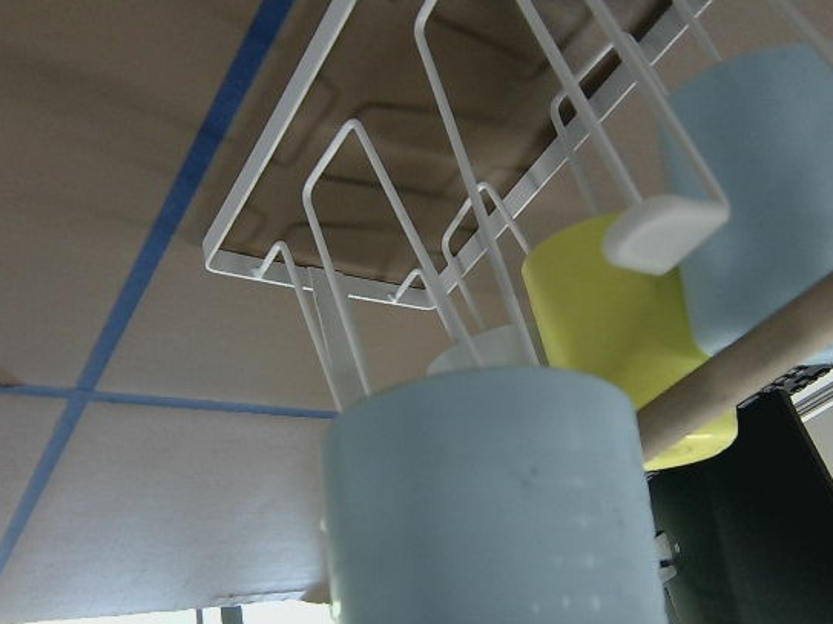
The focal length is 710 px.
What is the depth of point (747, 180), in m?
0.20
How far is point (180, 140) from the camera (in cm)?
27.9
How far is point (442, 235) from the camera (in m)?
0.37
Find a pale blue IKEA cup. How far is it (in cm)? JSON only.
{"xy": [493, 558], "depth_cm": 9.8}
